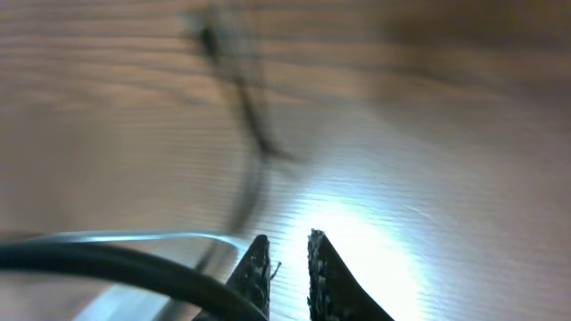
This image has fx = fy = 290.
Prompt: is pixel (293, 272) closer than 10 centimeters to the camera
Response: No

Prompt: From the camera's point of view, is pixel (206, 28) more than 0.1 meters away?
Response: Yes

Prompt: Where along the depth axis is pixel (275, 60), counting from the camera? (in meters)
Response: 0.182 meters

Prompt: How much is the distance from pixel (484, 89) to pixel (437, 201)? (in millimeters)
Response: 63 millimeters

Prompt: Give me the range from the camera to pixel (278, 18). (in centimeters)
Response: 17.7 centimeters

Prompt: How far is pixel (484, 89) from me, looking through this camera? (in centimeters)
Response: 14.5 centimeters

